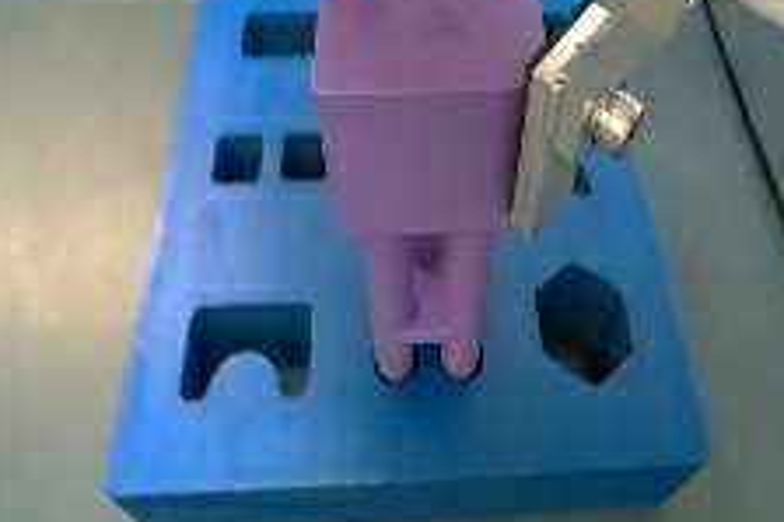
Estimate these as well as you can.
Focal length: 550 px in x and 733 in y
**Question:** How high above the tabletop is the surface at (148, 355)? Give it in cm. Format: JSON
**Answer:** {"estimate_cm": 4.9}

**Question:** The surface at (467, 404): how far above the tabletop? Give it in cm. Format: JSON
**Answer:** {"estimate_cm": 4.9}

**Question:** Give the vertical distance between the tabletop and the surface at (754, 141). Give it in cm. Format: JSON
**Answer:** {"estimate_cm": 0.0}

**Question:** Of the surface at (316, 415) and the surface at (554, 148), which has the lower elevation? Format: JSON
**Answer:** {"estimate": "surface at (316, 415)"}

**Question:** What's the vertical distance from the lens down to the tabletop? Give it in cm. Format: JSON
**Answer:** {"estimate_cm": 25.1}

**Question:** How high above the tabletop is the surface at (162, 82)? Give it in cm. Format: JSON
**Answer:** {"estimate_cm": 0.0}

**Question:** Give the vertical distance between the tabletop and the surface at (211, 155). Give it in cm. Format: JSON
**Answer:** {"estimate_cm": 4.9}

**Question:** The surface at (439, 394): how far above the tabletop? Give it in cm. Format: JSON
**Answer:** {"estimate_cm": 4.9}

